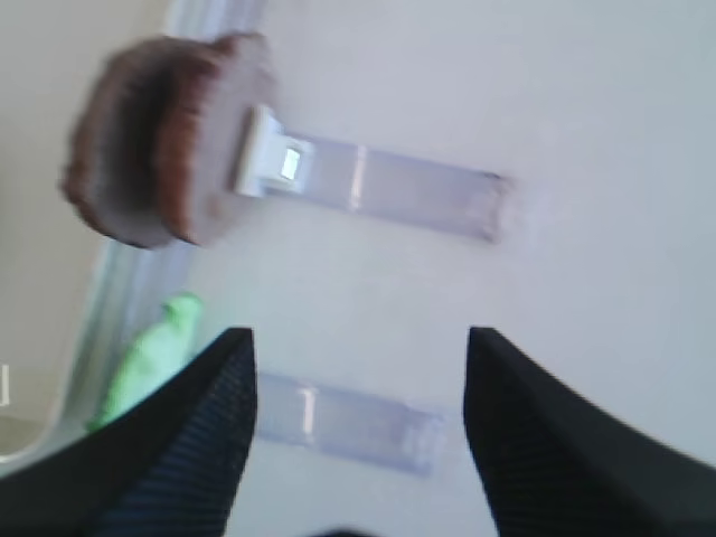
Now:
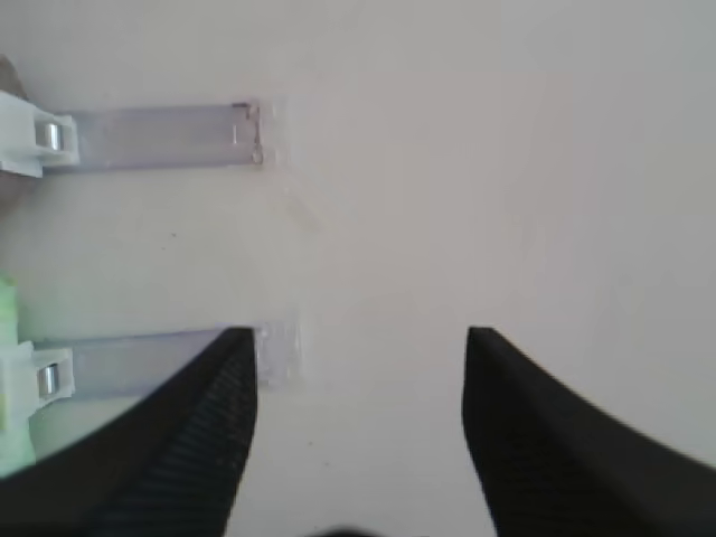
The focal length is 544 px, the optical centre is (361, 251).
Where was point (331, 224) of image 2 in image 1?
[550, 331]
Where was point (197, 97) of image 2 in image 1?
[446, 153]
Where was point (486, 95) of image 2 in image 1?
out of view
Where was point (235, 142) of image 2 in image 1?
[472, 212]
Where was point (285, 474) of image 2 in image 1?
out of view
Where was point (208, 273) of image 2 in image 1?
[400, 343]
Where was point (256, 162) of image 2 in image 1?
[488, 240]
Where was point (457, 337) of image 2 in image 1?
hidden
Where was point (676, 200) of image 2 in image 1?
out of view
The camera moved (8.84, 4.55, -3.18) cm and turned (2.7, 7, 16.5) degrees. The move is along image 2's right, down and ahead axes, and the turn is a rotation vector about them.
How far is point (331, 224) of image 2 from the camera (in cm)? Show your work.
In image 1: (550, 331)
Lens distortion: small
Without the rotation = (550, 331) rotated by (-2.7, -7, -16.5) degrees = (498, 308)
Disparity in x = 498 - 331 = 167 px
Pixels from centre = 498 - 361 = 137 px
Depth = (focal length × move right - pixels from centre × move ahead) / disparity = (544 × 8.84 - 137 × (-3.18)) / 167 = (4808.96 - (-435.66)) / 167 = 5244.62 / 167 = 31.4 cm
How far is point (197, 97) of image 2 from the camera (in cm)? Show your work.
In image 1: (446, 153)
Lens distortion: small
Without the rotation = (446, 153) rotated by (-2.7, -7, -16.5) degrees = (352, 169)
Disparity in x = 352 - 197 = 155 px
Pixels from centre = 352 - 361 = -9 px
Depth = (focal length × move right - pixels from centre × move ahead) / disparity = (544 × 8.84 - (-9) × (-3.18)) / 155 = (4808.96 - 28.62) / 155 = 4780.34 / 155 = 30.8 cm
